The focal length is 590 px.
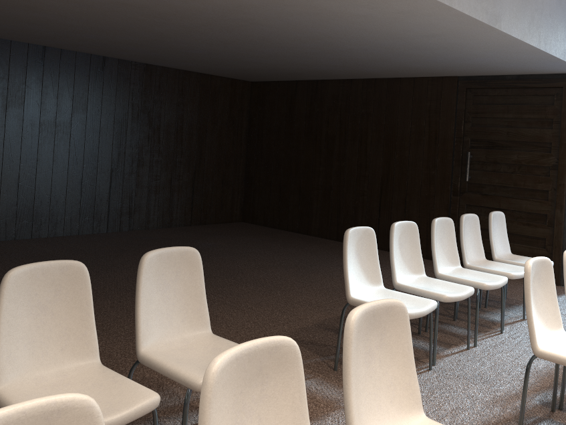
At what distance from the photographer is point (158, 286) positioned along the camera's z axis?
2841mm

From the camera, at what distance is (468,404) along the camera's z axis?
11.6 ft

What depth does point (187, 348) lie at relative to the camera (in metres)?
2.84

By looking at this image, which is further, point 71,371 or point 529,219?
point 529,219

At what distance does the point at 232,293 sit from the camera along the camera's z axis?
5.62 m

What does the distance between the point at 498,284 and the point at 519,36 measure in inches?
82.8

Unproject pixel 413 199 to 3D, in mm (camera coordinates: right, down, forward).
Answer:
(1797, -188, 8058)

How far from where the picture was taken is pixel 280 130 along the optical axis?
31.7 feet

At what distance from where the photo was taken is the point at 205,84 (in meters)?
9.32

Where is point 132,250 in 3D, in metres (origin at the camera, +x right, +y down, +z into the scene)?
(-1.83, 0.45, 7.28)

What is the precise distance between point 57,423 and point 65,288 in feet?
4.30

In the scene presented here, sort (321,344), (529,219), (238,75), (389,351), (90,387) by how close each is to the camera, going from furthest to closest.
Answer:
1. (238,75)
2. (529,219)
3. (321,344)
4. (90,387)
5. (389,351)

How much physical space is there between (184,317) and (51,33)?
183 inches

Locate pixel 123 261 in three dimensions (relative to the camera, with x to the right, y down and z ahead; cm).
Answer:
(-178, 53, 666)

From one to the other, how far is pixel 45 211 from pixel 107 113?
1555mm

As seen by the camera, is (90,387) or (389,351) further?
(90,387)

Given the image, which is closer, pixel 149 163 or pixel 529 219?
pixel 529 219

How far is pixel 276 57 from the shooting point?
275 inches

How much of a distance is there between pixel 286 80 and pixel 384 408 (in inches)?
311

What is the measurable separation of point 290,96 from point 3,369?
771 centimetres

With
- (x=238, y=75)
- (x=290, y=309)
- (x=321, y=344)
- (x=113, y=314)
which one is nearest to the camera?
(x=321, y=344)

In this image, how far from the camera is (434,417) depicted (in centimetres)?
335

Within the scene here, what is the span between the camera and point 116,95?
817cm
